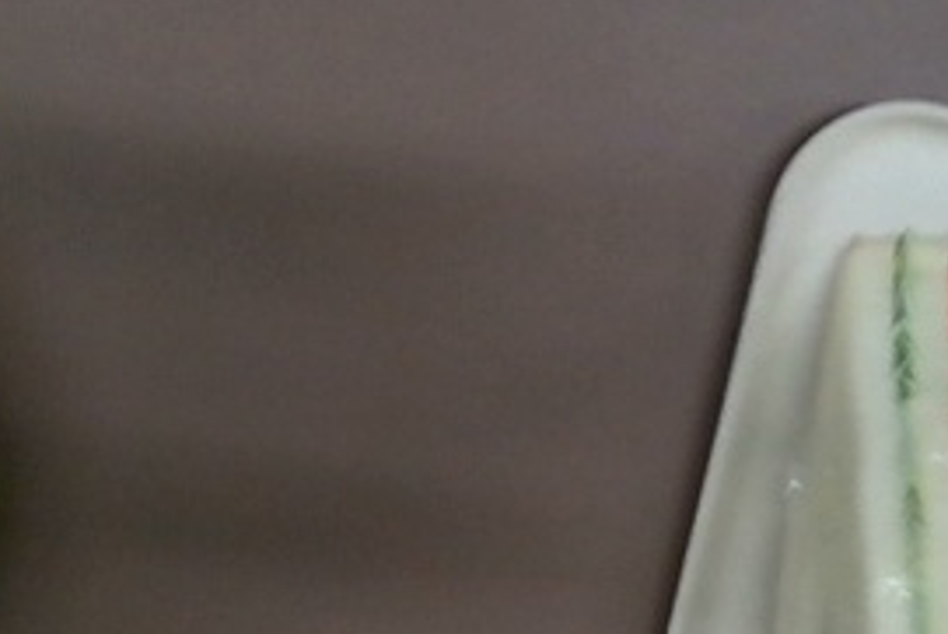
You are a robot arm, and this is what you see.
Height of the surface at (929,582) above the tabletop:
2 inches
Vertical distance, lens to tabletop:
15 inches
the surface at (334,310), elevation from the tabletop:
0 inches
